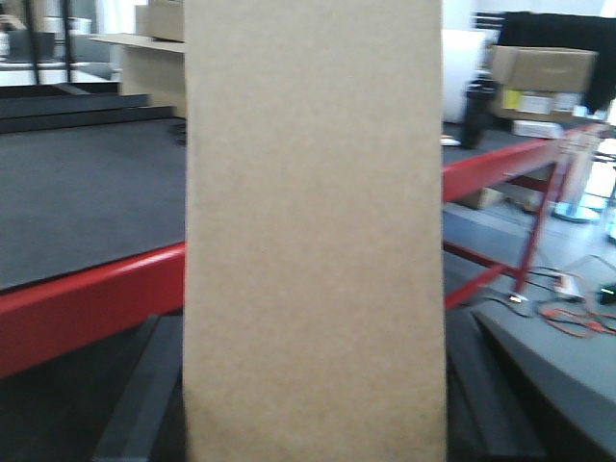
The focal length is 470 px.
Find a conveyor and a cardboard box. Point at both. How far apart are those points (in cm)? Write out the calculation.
Conveyor: pixel (88, 202), depth ≈ 93.7 cm
Cardboard box: pixel (316, 231), depth ≈ 8.8 cm
Offset across the image ≈ 43.3 cm
Depth offset = 93.7 − 8.8 = 84.9 cm
Straight-line distance = √(offset across the image² + depth offset²) = √(43.3² + 84.9²) = 95.3 cm
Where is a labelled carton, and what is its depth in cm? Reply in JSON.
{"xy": [542, 69], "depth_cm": 155.7}
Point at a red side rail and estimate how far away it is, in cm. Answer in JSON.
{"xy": [88, 299], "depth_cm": 66.3}
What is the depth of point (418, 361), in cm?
8.8
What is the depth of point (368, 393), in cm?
8.8
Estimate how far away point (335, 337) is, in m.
0.09
